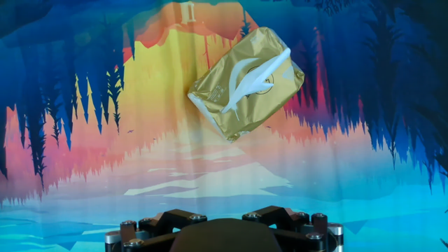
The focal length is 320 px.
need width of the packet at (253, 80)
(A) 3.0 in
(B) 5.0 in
(B) 5.0 in
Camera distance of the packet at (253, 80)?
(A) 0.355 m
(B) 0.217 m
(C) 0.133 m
(A) 0.355 m
